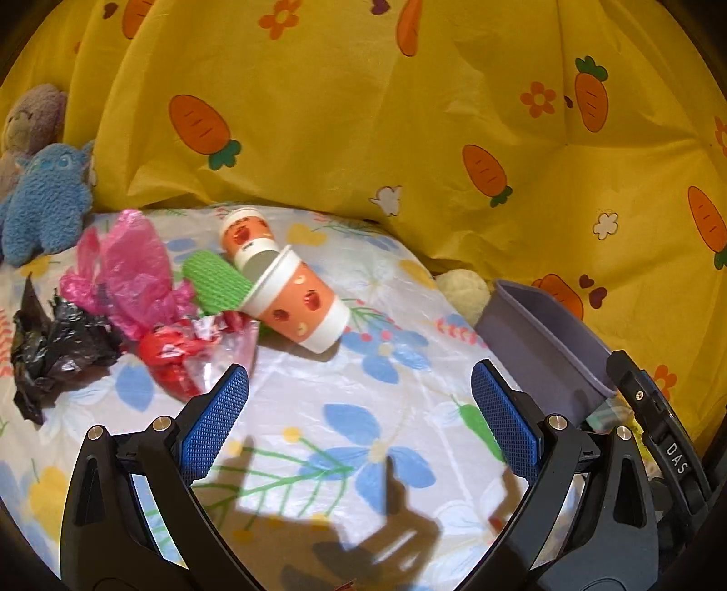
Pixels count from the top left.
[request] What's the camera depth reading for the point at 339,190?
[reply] It's roughly 0.428 m from the lens.
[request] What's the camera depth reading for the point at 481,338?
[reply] It's roughly 0.345 m from the lens.
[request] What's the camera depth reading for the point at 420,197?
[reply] It's roughly 0.498 m from the lens.
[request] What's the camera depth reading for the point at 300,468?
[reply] It's roughly 0.159 m from the lens.
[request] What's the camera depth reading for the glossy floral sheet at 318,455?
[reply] It's roughly 0.172 m from the lens.
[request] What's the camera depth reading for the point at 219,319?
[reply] It's roughly 0.199 m from the lens.
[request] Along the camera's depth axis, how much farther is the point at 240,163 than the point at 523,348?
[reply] I'd say 0.119 m.
